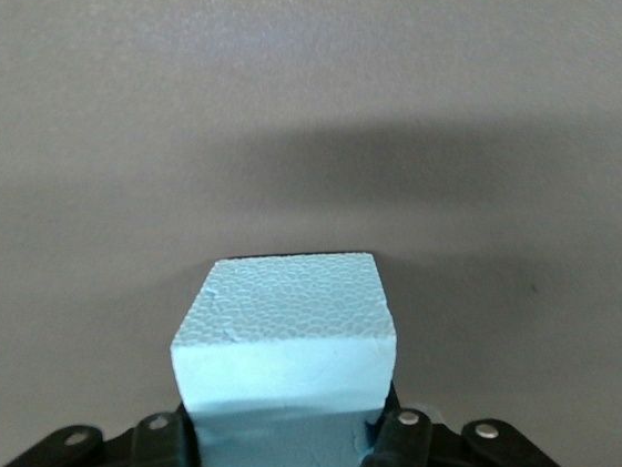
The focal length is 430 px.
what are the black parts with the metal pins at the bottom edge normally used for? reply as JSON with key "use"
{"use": "gripping and holding objects"}

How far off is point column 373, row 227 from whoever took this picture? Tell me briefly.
16.1 cm or so.

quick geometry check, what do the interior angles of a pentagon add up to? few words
540 degrees

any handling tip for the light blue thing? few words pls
go gently, it may dent

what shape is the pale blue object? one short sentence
It's a roughly rectangular block with flat faces.

